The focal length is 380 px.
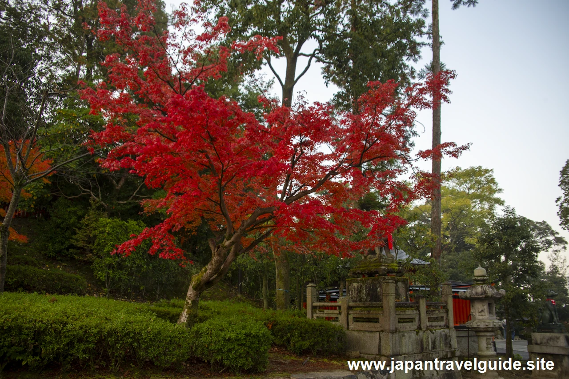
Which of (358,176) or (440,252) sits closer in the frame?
(358,176)

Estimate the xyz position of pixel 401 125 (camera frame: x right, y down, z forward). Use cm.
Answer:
(258, -141, 848)

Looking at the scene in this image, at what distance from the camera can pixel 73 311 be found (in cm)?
620

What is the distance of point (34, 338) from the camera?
18.1ft

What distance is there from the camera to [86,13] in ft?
65.7

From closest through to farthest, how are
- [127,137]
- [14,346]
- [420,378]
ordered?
[14,346], [127,137], [420,378]

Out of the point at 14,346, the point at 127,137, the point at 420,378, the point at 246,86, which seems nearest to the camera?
the point at 14,346

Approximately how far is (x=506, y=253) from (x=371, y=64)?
9142 mm

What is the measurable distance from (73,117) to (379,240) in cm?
1260

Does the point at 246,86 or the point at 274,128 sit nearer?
the point at 274,128

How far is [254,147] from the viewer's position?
7957mm

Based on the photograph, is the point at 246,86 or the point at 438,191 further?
the point at 246,86

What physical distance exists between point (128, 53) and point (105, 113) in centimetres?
408

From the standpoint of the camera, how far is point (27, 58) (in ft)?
57.1

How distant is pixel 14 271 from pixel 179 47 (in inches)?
336

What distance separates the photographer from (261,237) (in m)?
8.97

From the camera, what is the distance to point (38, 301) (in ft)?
25.2

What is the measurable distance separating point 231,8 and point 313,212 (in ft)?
37.0

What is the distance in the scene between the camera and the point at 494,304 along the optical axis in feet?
39.3

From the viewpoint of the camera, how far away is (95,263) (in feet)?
48.4

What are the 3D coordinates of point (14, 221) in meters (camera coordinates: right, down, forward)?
(-13.37, 1.58, 19.02)

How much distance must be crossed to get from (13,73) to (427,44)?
1617cm

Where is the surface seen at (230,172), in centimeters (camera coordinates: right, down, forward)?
(-113, -35, 798)
